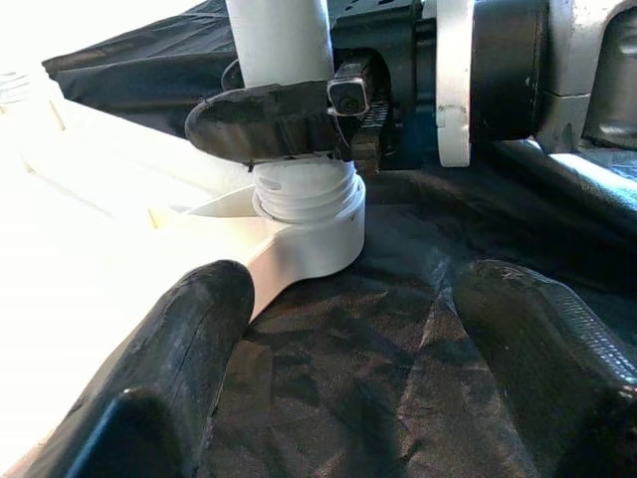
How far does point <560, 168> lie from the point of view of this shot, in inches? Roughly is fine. 8 inches
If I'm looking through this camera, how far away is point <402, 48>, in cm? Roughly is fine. 12 centimetres
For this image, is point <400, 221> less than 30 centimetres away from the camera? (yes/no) Yes
